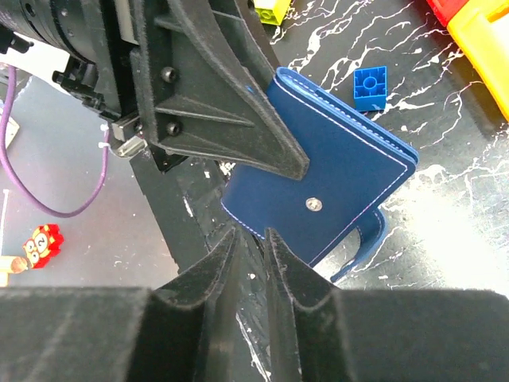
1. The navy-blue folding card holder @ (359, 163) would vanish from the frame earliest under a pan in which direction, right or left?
left
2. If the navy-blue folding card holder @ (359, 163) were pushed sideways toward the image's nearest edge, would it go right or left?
right
